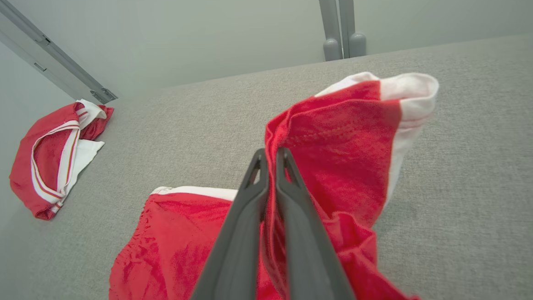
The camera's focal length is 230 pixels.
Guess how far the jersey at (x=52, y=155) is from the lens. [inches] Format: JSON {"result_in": 15.7}
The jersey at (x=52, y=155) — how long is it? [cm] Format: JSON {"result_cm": 20.5}
